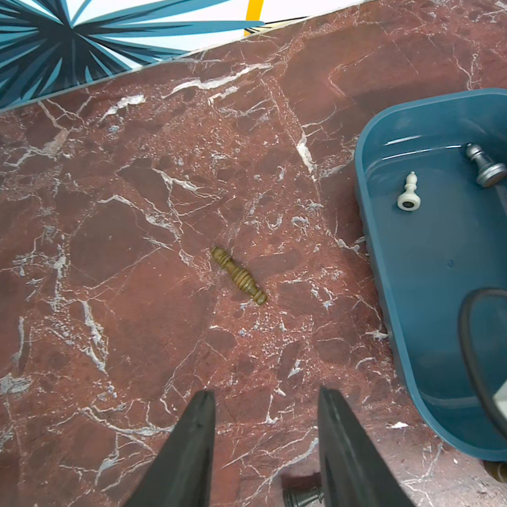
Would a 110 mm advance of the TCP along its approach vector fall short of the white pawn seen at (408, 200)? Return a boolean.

true

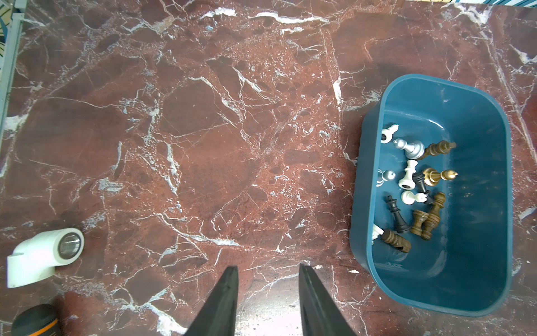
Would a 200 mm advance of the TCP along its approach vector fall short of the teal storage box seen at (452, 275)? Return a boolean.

false

